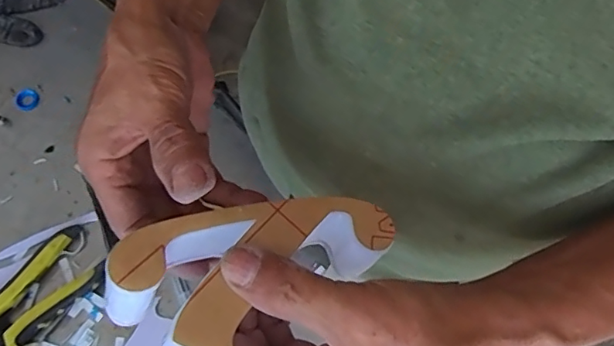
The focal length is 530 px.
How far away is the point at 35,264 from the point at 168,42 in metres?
0.30

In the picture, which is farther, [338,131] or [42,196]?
[42,196]

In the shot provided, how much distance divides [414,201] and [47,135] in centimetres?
40.6

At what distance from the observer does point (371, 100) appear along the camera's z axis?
27.6 centimetres

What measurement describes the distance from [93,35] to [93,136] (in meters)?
0.36

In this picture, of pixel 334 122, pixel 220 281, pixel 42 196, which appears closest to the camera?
pixel 220 281

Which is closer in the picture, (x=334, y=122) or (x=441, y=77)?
(x=441, y=77)

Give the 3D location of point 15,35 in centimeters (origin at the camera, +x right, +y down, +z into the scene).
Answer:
(-31.8, -15.0, 57.9)

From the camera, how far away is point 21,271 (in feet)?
1.56

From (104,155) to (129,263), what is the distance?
0.239 feet

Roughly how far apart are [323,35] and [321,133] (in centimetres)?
5.3

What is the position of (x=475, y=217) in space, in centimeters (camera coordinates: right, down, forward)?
(8.9, 2.3, 28.2)

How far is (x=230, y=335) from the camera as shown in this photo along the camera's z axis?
22.4 centimetres

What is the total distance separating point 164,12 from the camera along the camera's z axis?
0.947ft

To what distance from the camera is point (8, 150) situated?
533mm

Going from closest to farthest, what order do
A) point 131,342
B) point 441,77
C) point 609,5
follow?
point 609,5
point 441,77
point 131,342

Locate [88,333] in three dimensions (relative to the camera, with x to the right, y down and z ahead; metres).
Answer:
(-0.190, 0.139, 0.467)

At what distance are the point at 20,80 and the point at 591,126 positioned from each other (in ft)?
1.78

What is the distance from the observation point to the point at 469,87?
10.13 inches

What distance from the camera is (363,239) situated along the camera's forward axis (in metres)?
0.27

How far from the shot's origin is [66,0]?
1.965 feet

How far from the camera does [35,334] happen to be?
45.4 cm

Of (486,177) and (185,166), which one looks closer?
(185,166)
